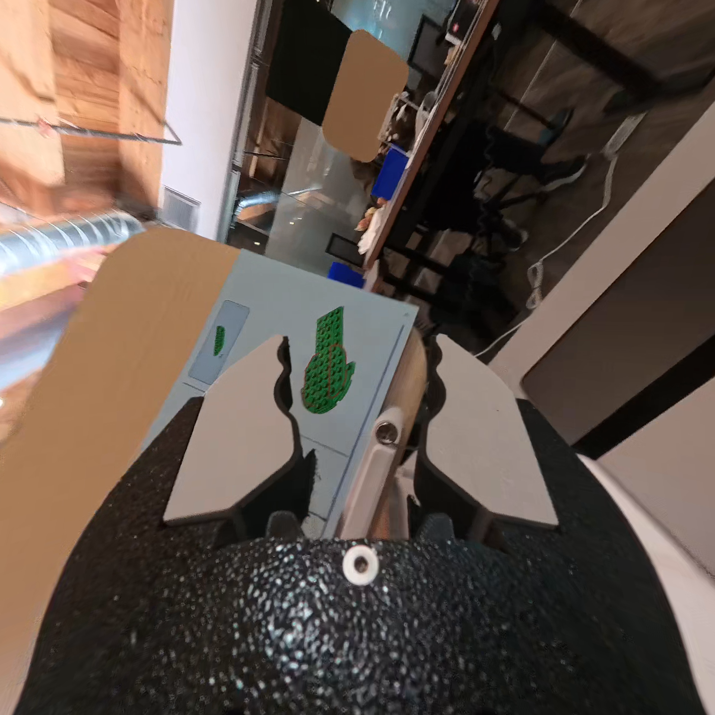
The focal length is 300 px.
**what is distance of the spot at (224, 316) to the camera
Roughly is fine. Reply in plain English.**
The distance between the lens and the spot at (224, 316) is 0.2 m.

**Distance of the spot at (635, 173) from the lens? Roughly is fine. Reply in plain English.**
The image puts the spot at (635, 173) at a depth of 1.2 m.

**Does the spot at (34, 31) appear closer to the camera than the spot at (522, 64) in this picture? Return a boolean.**
True

**How distant is the spot at (34, 31) from the spot at (66, 318)? Roughly is fine. Reply in plain English.**
Going straight from the spot at (66, 318) to the spot at (34, 31) covers 1.7 m.

**Compare the depth of the spot at (66, 318) and the spot at (5, 370). Which is farther? Reply in plain English.**
Between the spot at (66, 318) and the spot at (5, 370), the greater distance from the camera belongs to the spot at (66, 318).

**Find the distance between the spot at (708, 631) and the spot at (522, 64). Roughly is fine. Reply in plain English.**
The segment joining the spot at (708, 631) and the spot at (522, 64) has a length of 4.4 m.

**Compute the norm of the vector from the spot at (224, 316) to the spot at (5, 370). Roughly is fine. Reply in plain English.**
A straight line from the spot at (224, 316) to the spot at (5, 370) would be 2.4 m long.

